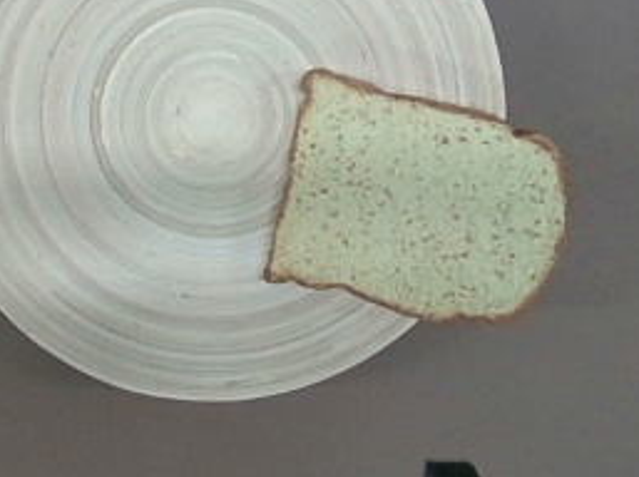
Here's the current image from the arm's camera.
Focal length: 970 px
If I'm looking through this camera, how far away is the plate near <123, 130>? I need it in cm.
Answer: 51.6
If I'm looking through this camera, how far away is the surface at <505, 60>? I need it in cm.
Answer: 53.9
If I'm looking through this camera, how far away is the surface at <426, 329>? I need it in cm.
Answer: 57.7
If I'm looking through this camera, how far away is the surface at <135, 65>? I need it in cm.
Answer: 50.7
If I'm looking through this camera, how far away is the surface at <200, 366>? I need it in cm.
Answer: 53.2
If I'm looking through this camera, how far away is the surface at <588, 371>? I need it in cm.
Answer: 59.1
